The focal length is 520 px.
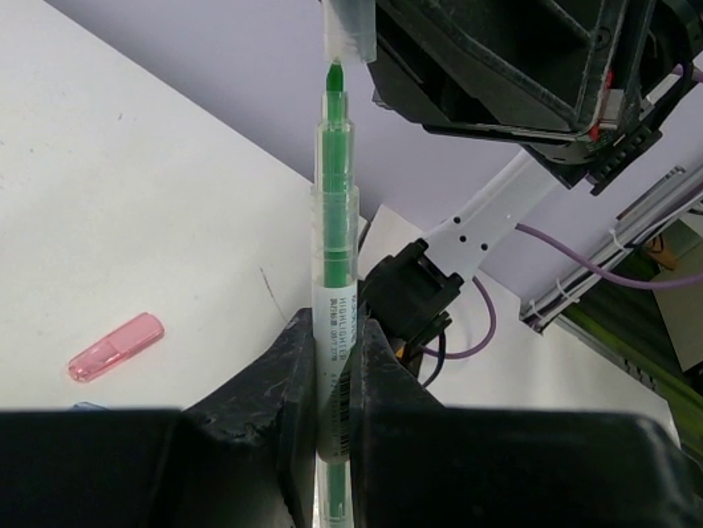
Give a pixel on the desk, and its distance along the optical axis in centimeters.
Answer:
(56, 211), 49.8 centimeters

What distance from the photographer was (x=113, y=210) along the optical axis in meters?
0.54

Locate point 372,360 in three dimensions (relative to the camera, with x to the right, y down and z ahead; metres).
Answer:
(0.004, 0.019, 0.105)

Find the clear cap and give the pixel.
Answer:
(349, 5)

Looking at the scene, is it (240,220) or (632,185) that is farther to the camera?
(632,185)

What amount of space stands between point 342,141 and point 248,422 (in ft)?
0.18

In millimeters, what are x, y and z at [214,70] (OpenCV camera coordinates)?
(-197, -277, 750)

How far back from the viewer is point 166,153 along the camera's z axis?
637 mm

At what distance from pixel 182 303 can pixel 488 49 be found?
0.45 meters

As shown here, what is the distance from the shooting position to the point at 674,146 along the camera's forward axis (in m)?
0.65

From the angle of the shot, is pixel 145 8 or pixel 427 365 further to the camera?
pixel 145 8

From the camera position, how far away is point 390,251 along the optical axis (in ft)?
2.42

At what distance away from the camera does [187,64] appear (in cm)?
75.4

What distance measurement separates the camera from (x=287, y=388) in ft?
0.30

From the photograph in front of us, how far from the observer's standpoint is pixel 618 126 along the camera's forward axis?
0.480ft

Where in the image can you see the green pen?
(336, 211)

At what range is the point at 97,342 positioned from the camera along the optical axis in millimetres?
428

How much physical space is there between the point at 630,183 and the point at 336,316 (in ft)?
2.29

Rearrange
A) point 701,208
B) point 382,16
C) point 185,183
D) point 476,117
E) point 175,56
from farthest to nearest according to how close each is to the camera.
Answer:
1. point 175,56
2. point 701,208
3. point 185,183
4. point 476,117
5. point 382,16

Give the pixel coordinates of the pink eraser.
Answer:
(116, 348)

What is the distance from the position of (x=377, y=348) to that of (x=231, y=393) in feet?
0.12
